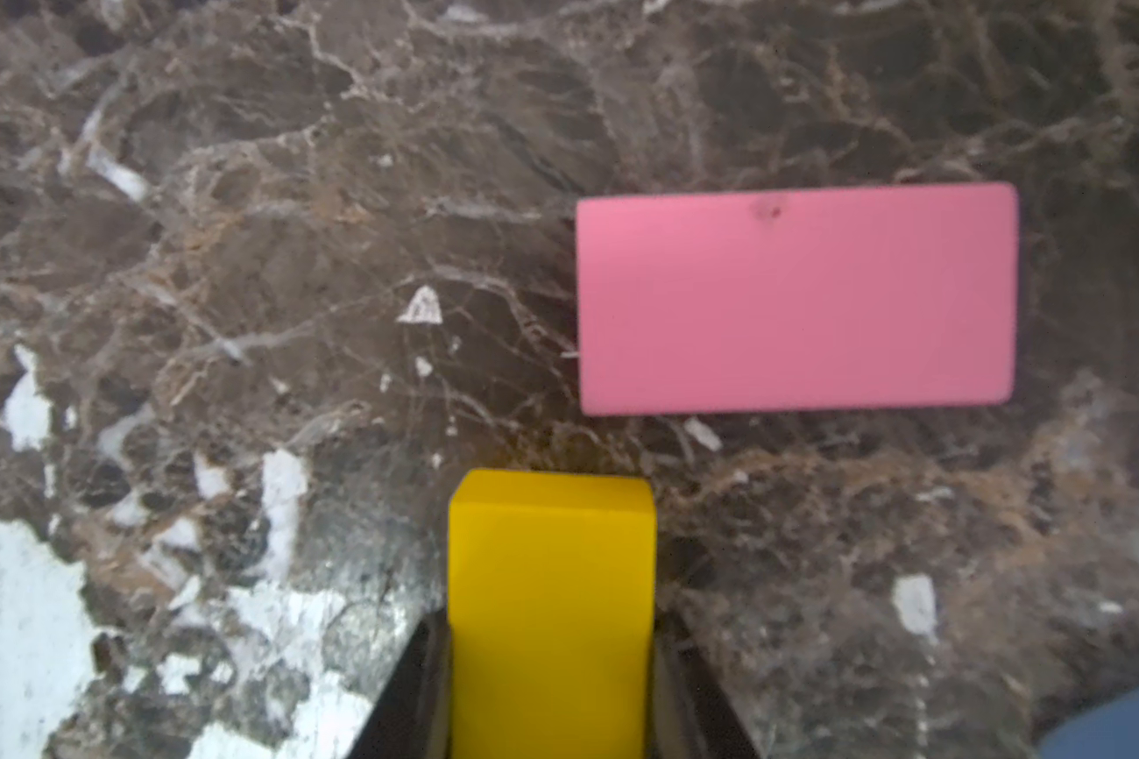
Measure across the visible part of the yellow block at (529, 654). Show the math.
Actual span ≈ 2.7 cm
Edges: (453, 653), (649, 656)
Span in pixels = √((649 - 453)² + (656 - 653)²) = 196 px
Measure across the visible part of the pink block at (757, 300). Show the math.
Actual span ≈ 6.0 cm
Edges: (578, 306), (1016, 292)
Span in pixels = √((1016 - 578)² + (306 - 292)²) = 438 px
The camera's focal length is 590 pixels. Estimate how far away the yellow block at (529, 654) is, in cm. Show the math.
Distance from the camera = focal length · actual span / span in pixels = 590 · 2.7 / 196 = 8.1 cm
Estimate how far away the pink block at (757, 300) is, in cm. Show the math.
Distance from the camera = focal length · actual span / span in pixels = 590 · 6.0 / 438 = 8.1 cm
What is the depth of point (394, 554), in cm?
10.2
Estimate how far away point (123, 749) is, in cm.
10.6
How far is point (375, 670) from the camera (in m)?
0.10
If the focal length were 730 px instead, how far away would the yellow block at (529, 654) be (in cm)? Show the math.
Distance from the camera = focal length · actual span / span in pixels = 730 · 2.7 / 196 = 10.1 cm
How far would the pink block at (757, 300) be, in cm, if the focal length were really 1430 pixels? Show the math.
Distance from the camera = focal length · actual span / span in pixels = 1430 · 6.0 / 438 = 19.6 cm
